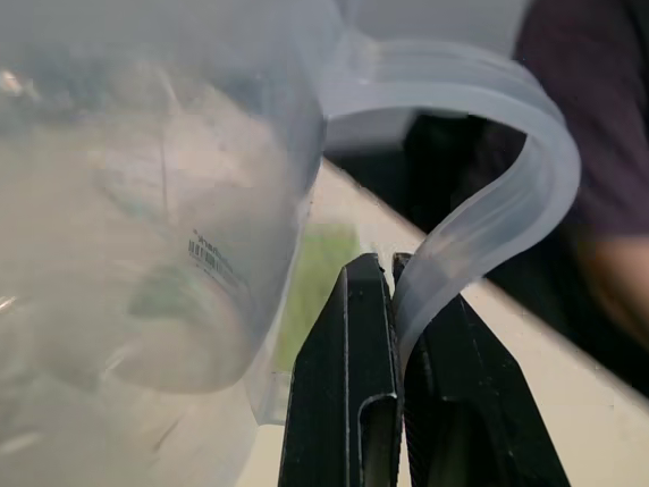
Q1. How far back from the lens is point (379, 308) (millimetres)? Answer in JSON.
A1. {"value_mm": 70}

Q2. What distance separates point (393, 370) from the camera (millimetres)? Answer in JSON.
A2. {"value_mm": 62}

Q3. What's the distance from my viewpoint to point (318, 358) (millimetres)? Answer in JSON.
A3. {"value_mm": 65}

